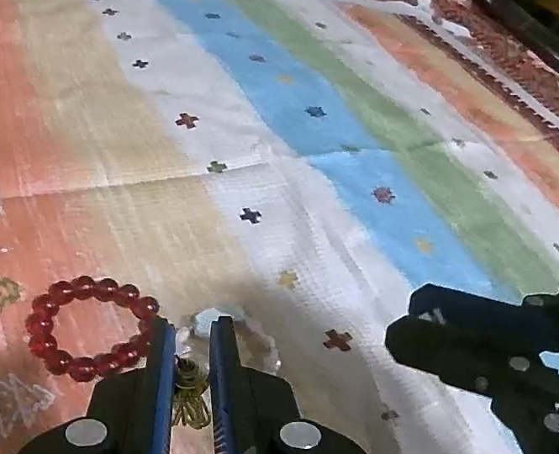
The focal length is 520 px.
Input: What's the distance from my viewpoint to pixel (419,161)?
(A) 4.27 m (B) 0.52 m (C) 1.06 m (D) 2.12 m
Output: (B)
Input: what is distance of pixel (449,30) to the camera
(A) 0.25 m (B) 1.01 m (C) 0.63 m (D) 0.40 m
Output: (B)
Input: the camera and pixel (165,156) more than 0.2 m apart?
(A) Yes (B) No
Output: (A)
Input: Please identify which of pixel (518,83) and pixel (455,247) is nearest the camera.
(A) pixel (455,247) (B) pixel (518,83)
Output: (A)
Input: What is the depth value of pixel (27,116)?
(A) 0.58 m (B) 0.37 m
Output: (B)
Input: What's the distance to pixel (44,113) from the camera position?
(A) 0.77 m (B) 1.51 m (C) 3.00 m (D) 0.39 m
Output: (D)
